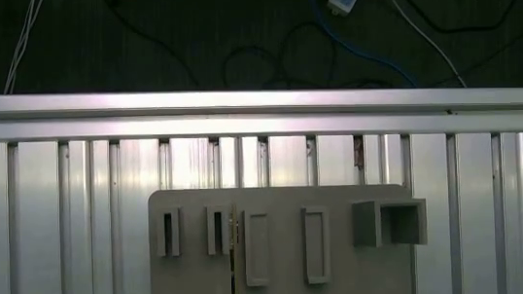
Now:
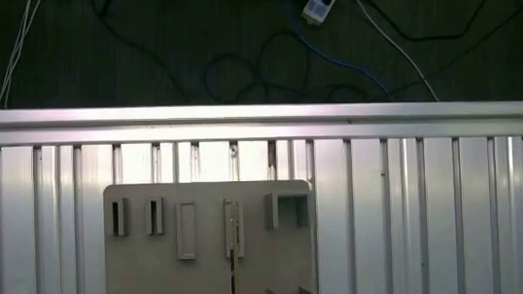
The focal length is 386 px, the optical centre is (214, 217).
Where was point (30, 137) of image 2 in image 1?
[55, 130]
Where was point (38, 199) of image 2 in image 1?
[64, 207]
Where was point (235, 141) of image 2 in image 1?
[313, 136]
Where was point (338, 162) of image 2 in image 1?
[441, 161]
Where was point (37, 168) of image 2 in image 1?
[63, 169]
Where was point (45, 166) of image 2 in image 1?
[73, 167]
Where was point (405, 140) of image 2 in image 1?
[522, 135]
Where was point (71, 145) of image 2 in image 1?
[107, 140]
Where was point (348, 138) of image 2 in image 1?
[452, 133]
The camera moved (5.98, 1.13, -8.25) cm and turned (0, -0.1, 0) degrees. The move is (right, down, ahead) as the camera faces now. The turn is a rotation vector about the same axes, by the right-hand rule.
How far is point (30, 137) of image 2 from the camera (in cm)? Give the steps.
Same point in image 1: (55, 130)
Lens distortion: small
With the camera's turn undone = (55, 130) rotated by (0, 0.1, 0) degrees = (56, 130)
Disparity in x = 56 - 30 = 26 px
Pixels from centre = 56 - 214 = -158 px
Depth = (focal length · move right - pixels from centre · move ahead) / disparity = (386 · 5.98 - (-158) · (-8.25)) / 26 = (2308.28 - 1303.5) / 26 = 1004.78 / 26 = 38.6 cm
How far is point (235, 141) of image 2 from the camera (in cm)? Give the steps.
Same point in image 1: (313, 136)
Lens distortion: small
With the camera's turn undone = (313, 136) rotated by (0, 0.1, 0) degrees = (314, 136)
Disparity in x = 314 - 235 = 79 px
Pixels from centre = 314 - 214 = 100 px
Depth = (focal length · move right - pixels from centre · move ahead) / disparity = (386 · 5.98 - 100 · (-8.25)) / 79 = (2308.28 - (-825)) / 79 = 3133.28 / 79 = 39.7 cm
